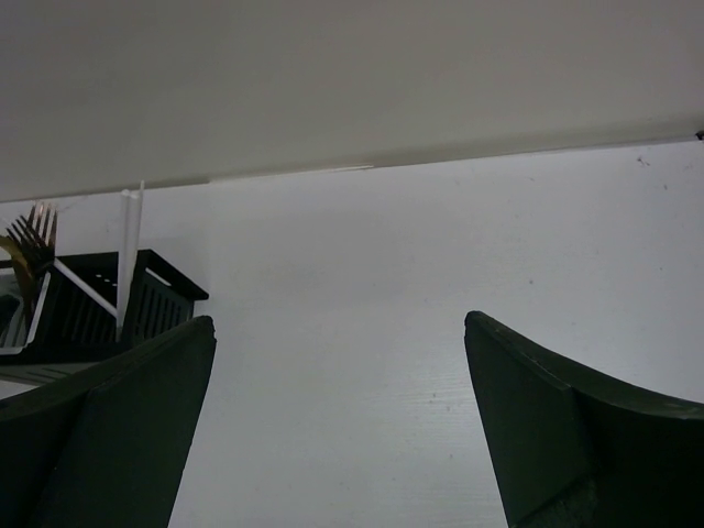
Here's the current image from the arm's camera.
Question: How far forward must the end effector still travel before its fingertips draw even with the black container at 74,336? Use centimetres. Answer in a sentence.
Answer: Along where the gripper points, the separation between its tips and the black container at 74,336 is 13.5 cm.

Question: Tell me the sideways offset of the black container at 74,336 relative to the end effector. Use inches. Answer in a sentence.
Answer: The horizontal offset in the image from the tool tip to the black container at 74,336 is 10.4 in left.

